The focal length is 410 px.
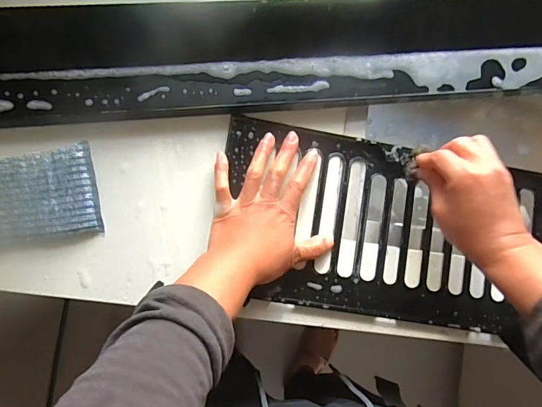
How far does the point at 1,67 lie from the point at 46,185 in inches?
5.44

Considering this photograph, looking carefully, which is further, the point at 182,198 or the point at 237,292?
the point at 182,198

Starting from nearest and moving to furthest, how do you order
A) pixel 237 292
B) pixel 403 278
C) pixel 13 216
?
1. pixel 237 292
2. pixel 13 216
3. pixel 403 278

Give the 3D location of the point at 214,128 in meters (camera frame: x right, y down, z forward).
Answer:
(-0.060, -0.079, 0.443)

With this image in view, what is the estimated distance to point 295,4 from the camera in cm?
43.8

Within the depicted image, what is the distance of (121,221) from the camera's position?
16.62 inches

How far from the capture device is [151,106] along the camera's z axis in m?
0.439

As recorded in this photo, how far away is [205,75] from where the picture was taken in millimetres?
450

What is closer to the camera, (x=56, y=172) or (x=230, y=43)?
(x=56, y=172)

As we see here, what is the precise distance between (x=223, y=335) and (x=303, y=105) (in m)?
0.266

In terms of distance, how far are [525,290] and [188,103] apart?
0.360m

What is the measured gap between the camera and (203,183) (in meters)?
0.434

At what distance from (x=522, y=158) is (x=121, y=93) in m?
0.638

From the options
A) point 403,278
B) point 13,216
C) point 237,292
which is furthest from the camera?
point 403,278

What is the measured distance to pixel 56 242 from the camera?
16.01 inches

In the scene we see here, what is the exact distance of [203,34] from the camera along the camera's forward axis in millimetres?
441

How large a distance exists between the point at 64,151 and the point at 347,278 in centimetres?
31.3

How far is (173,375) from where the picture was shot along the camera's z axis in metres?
0.251

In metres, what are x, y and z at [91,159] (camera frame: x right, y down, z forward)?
(-0.178, -0.042, 0.411)

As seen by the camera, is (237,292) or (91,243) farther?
(91,243)

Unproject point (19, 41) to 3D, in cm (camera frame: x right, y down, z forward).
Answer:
(-25.5, -16.3, 42.6)

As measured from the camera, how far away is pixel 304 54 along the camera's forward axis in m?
0.462

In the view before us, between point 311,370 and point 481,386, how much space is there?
1.465ft
